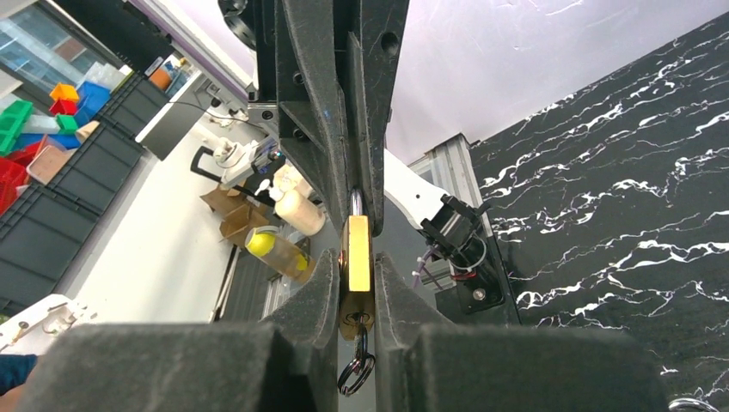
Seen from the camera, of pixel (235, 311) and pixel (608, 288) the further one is pixel (235, 311).
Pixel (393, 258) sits seventy-five centimetres from the camera.
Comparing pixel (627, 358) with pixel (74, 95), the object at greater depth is pixel (74, 95).
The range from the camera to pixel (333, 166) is fifteen centimetres.
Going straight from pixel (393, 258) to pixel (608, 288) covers thirty-eight centimetres.
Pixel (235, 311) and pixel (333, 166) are two hundred forty-six centimetres apart.
